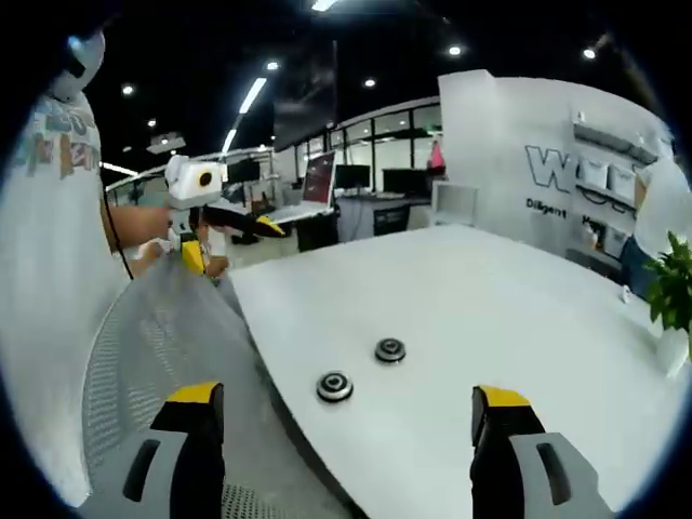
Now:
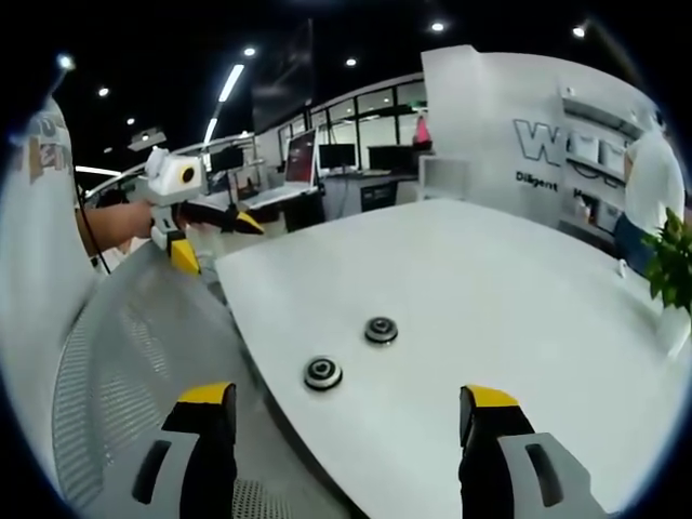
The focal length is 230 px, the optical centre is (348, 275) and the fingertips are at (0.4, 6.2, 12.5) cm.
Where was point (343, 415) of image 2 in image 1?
[352, 427]
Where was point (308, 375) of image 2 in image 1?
[321, 388]
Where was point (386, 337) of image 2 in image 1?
[395, 357]
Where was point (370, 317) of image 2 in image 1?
[380, 338]
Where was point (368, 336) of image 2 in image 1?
[378, 355]
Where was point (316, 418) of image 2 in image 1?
[327, 428]
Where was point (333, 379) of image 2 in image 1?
[345, 392]
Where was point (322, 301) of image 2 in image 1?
[335, 319]
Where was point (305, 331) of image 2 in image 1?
[318, 347]
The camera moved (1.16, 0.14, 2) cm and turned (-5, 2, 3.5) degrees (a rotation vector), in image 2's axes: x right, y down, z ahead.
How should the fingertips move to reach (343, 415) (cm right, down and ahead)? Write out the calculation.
Same point in image 1: (352, 427)
Lens distortion: too large to triangulate
Depth by eye ≈ 20.3 cm
Right of the camera ≈ -0.5 cm
Down from the camera ≈ 14.3 cm
Offset = (right, down, depth) - fingertips = (-0.5, 14.3, 20.3) - (0.4, 6.2, 12.5) = (-0.9, 8.1, 7.8) cm
If I closed now, would that point be between the fingertips? no
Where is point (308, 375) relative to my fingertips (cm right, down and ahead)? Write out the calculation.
Same point in image 1: (321, 388)
Lens distortion: too large to triangulate
Depth by eye ≈ 23.1 cm
Right of the camera ≈ -4.3 cm
Down from the camera ≈ 11.0 cm
Offset = (right, down, depth) - fingertips = (-4.3, 11.0, 23.1) - (0.4, 6.2, 12.5) = (-4.7, 4.8, 10.6) cm
If I closed now, would that point be between the fingertips? no
